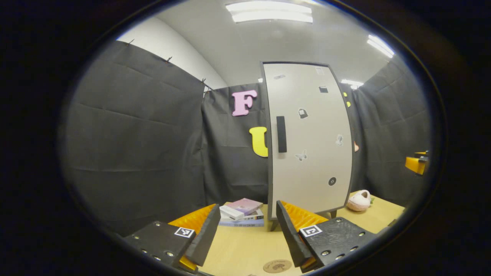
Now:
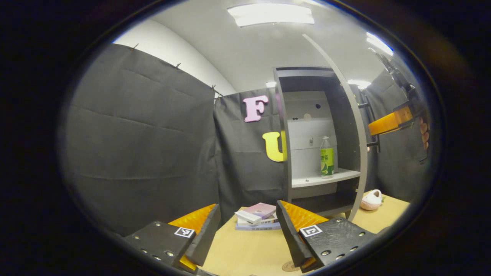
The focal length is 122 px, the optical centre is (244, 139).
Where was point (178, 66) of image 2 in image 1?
[169, 59]
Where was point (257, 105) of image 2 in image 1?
[246, 100]
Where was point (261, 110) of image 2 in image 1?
[250, 105]
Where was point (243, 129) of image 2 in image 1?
[230, 123]
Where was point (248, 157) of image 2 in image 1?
[234, 151]
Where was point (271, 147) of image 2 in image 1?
[258, 142]
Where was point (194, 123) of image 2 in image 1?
[181, 116]
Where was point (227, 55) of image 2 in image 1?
[221, 49]
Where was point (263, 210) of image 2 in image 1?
[246, 206]
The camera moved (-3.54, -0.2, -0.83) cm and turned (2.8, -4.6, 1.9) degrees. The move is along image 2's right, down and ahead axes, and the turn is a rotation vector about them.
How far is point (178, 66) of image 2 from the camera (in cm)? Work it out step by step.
Same point in image 1: (169, 59)
Lens distortion: too large to triangulate
Depth by eye: about 90.1 cm
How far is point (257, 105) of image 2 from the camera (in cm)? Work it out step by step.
Same point in image 1: (246, 100)
Lens distortion: too large to triangulate
Depth by eye: about 137.4 cm
